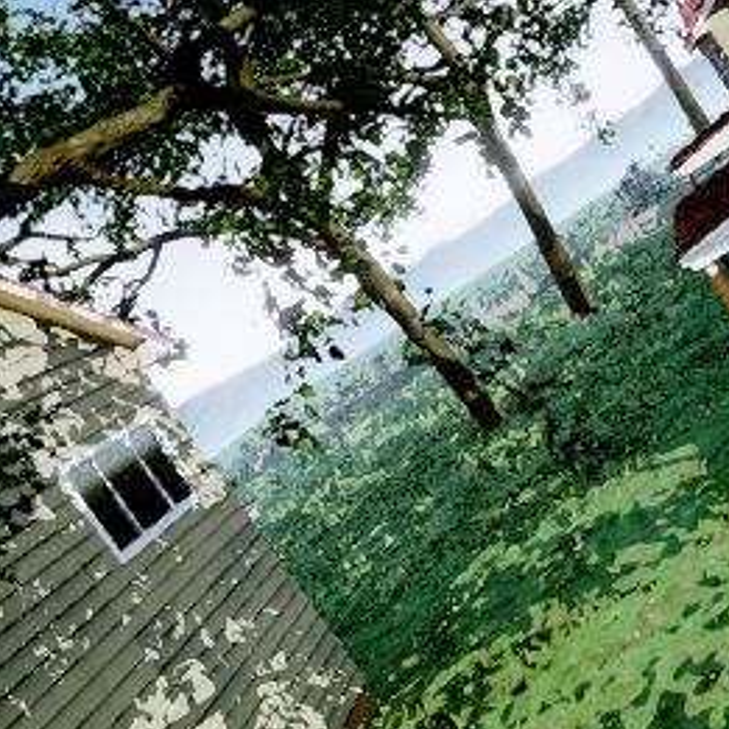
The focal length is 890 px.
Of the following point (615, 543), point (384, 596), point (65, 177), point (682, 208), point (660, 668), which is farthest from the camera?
point (384, 596)

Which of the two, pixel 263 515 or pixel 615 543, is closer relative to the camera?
pixel 615 543

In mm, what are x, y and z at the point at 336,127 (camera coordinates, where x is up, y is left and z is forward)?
(6676, 625, 24839)

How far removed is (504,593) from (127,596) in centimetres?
589

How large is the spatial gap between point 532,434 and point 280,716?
10.7m

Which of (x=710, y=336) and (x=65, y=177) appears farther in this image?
(x=710, y=336)

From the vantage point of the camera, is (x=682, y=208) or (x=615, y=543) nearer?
(x=615, y=543)

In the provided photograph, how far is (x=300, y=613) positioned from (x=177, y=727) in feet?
9.71

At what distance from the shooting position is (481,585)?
612 inches

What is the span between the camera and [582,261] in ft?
149

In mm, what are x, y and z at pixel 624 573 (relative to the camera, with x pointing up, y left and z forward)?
(-2862, -3661, 12286)

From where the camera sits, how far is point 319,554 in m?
26.2

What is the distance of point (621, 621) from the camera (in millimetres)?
11218

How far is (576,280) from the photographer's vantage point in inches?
1251

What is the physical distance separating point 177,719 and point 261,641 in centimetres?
187

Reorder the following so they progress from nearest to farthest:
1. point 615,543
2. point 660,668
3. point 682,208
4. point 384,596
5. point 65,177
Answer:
point 65,177 → point 660,668 → point 615,543 → point 682,208 → point 384,596

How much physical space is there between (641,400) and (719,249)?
25.2 feet

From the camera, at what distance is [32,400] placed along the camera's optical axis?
12.1m

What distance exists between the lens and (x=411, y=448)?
31.3 m

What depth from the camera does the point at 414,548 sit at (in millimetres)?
19912

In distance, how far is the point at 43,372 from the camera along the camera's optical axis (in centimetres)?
1244

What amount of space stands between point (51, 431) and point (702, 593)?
26.7 ft

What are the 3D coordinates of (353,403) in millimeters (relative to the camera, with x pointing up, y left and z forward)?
(-1964, 169, 52100)
